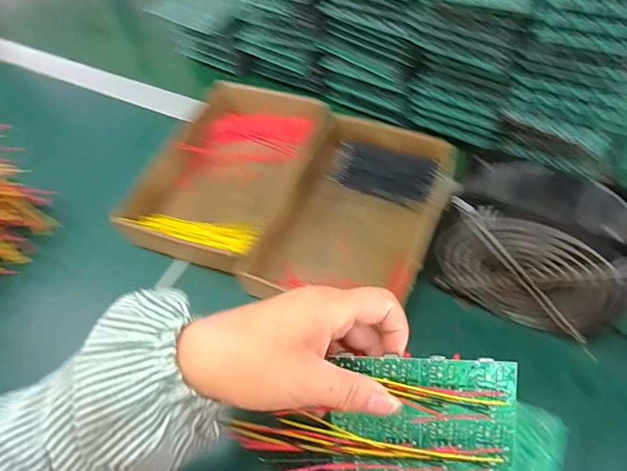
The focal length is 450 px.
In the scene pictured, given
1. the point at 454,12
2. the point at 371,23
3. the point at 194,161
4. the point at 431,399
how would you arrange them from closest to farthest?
the point at 431,399, the point at 454,12, the point at 371,23, the point at 194,161

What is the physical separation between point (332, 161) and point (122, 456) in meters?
0.367

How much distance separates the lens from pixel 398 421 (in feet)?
0.845

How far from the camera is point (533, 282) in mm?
341

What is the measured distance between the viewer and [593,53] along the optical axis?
1.220 ft

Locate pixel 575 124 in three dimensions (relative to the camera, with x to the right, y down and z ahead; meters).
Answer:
(0.267, -0.113, 0.427)

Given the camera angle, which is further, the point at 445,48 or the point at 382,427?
the point at 445,48

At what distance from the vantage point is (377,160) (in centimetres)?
50.7

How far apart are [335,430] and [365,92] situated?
0.431m

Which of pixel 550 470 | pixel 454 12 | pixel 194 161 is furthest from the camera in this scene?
pixel 194 161

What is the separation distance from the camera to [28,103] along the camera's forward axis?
0.640 metres

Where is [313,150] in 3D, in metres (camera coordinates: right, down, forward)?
(0.002, -0.097, 0.503)

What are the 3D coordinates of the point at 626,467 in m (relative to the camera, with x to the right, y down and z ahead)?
(0.238, 0.175, 0.323)

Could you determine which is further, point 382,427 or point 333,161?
point 333,161

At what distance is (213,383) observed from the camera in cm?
22.8

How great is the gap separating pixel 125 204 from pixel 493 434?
428 mm

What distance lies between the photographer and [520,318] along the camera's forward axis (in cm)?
39.4

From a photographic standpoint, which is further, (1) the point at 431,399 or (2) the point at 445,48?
(2) the point at 445,48

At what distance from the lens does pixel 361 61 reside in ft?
1.773

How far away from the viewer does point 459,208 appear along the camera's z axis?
1.041ft

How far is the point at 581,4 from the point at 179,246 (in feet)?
1.390

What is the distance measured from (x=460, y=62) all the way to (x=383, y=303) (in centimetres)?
32.6

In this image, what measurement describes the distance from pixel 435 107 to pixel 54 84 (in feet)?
1.698
